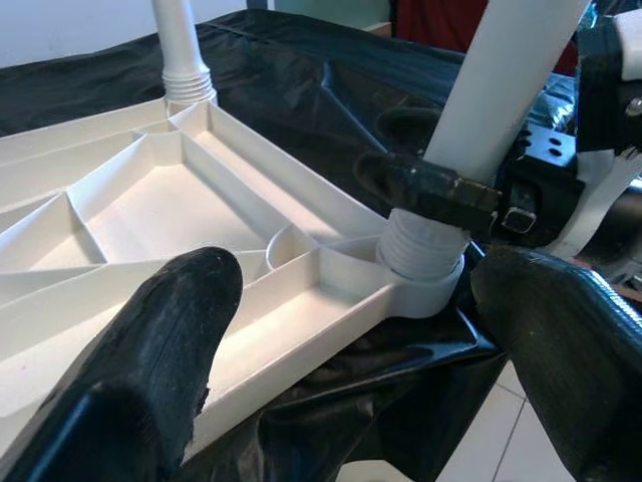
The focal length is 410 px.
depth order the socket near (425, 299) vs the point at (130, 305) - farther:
The socket near (425, 299)
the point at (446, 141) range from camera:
202 mm
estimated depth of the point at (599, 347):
63 mm
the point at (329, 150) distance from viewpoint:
382 mm
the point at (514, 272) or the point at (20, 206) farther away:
The point at (20, 206)
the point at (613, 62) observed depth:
149 mm
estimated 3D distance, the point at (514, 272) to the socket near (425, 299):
171 mm
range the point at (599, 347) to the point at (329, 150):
338 mm
